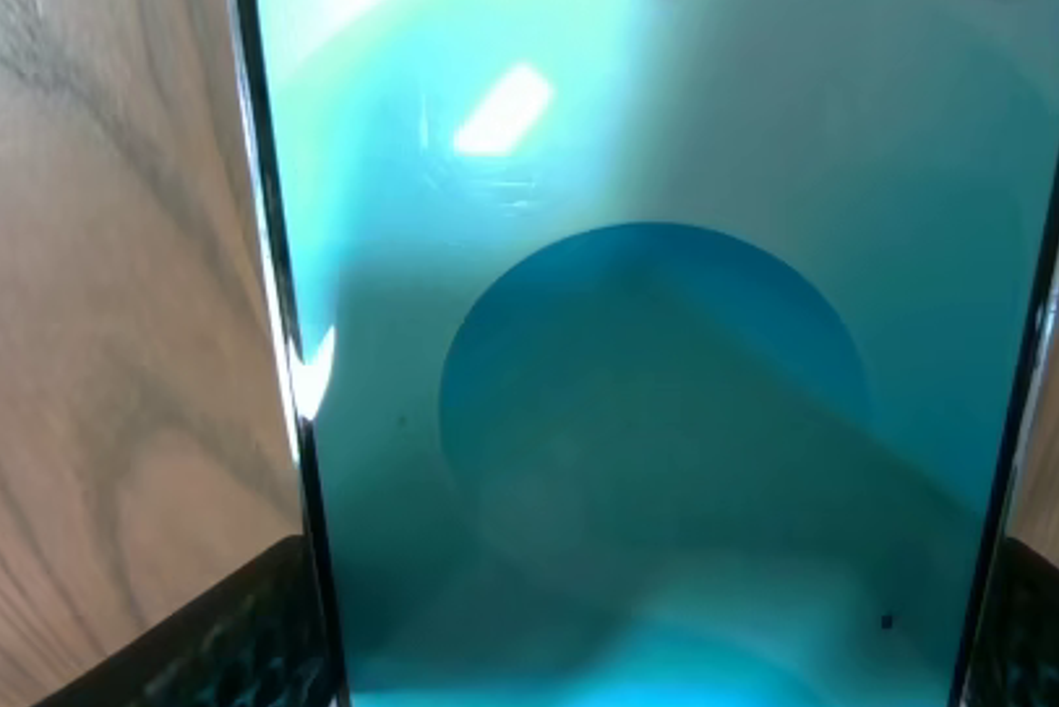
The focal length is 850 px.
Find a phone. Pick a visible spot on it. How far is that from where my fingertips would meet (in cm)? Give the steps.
Where the fingertips would meet: at (629, 593), depth ≈ 9.5 cm
Phone: at (669, 131), depth ≈ 7.2 cm
Ahead = object depth - fingertip depth = 7.2 - 9.5 = -2.3 cm
Right of the fingertips ≈ 0.4 cm
Down from the fingertips ≈ -4.7 cm
Distance = sqrt(ahead^2 + right^2 + down^2) = sqrt((-2.3)^2 + 0.4^2 + (-4.7)^2) = 5.2 cm
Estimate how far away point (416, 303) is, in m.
0.079
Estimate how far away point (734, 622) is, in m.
0.090
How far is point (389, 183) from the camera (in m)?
0.074
